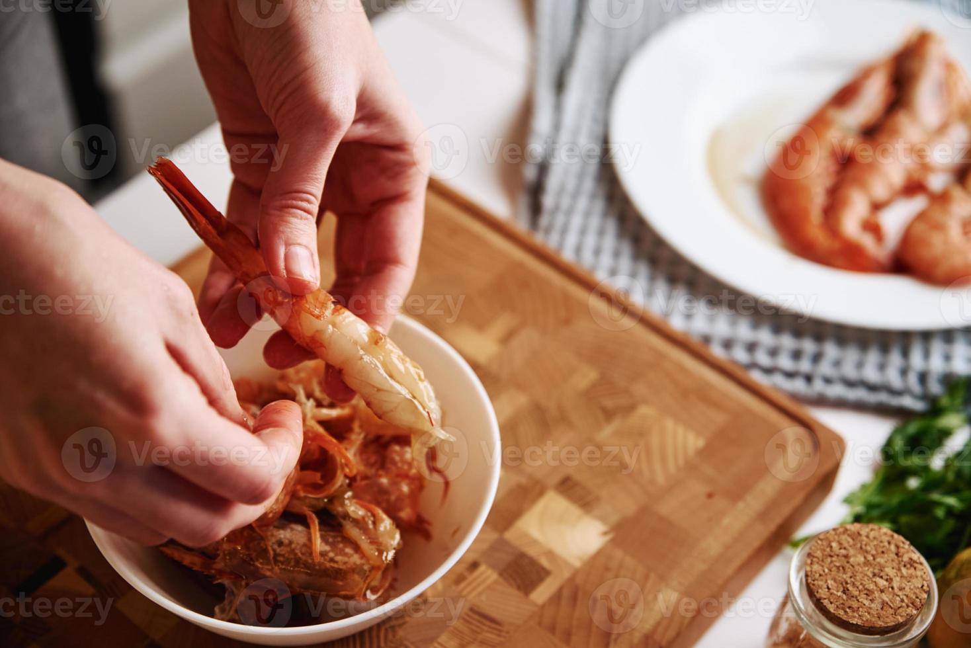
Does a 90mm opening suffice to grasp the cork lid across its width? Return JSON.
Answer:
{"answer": true}
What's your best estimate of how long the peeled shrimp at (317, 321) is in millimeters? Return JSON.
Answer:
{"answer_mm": 124}
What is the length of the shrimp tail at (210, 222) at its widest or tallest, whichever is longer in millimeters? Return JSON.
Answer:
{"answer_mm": 49}
